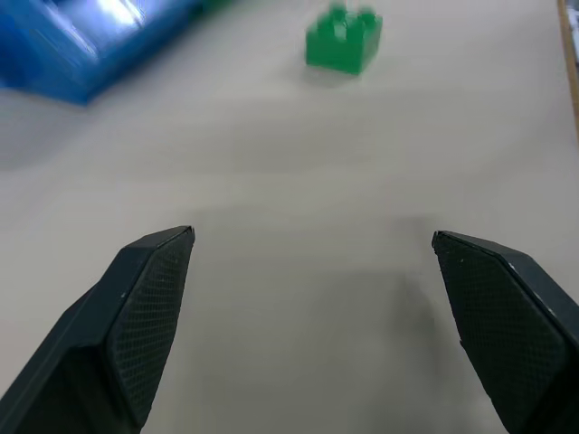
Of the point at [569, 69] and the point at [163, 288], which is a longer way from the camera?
The point at [569, 69].
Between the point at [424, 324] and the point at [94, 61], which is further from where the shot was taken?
The point at [94, 61].
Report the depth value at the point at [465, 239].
8.9 cm.
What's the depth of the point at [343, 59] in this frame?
18.8 cm.
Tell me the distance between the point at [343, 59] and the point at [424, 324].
14.5 cm.
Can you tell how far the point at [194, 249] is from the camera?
11.3 cm.
